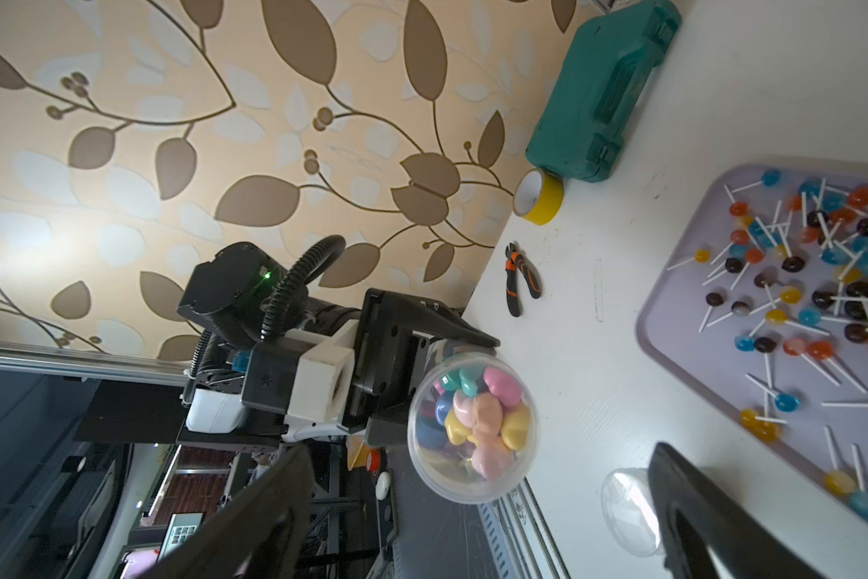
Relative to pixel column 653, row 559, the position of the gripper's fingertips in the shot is higher.
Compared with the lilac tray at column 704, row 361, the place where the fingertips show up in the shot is lower.
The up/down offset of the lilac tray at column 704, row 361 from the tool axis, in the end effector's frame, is 13.3 cm down.
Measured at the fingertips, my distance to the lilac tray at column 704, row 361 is 33.9 cm.
